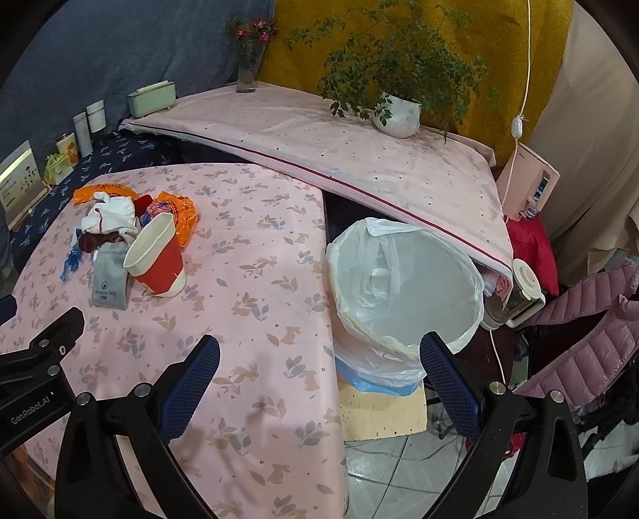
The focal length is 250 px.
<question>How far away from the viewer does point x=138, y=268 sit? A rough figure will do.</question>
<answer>roughly 21cm</answer>
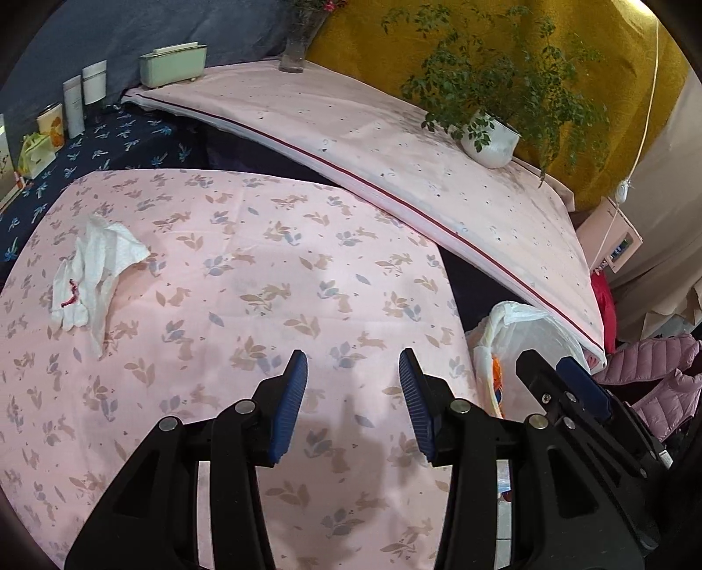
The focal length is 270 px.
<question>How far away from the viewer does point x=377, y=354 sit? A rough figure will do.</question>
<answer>roughly 26cm</answer>
